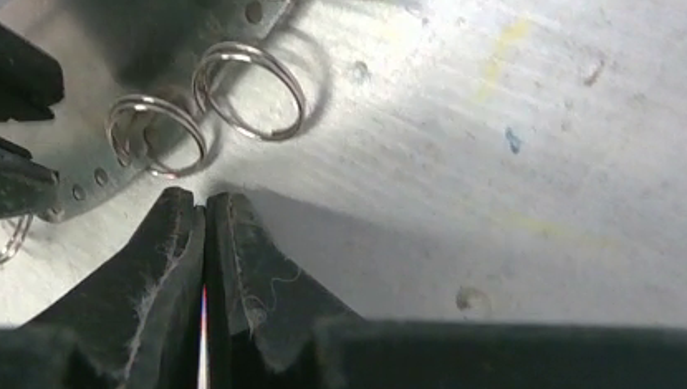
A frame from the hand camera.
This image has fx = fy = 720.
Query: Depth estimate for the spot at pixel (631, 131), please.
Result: 11.8 centimeters
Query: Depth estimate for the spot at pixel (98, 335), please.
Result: 7.2 centimeters
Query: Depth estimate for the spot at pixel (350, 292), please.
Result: 14.8 centimeters
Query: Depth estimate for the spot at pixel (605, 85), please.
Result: 11.7 centimeters
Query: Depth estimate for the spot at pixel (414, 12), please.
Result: 12.4 centimeters
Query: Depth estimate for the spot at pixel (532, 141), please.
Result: 12.4 centimeters
